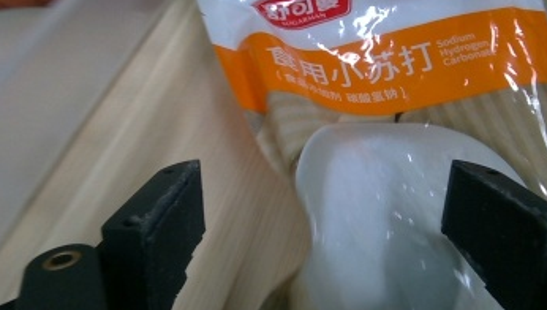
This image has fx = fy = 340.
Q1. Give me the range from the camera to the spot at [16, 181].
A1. 118 mm

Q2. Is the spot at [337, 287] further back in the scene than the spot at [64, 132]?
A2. no

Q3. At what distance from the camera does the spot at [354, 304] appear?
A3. 82 mm

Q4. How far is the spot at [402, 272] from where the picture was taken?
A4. 86 mm

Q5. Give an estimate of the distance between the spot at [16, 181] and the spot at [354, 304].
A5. 115 mm

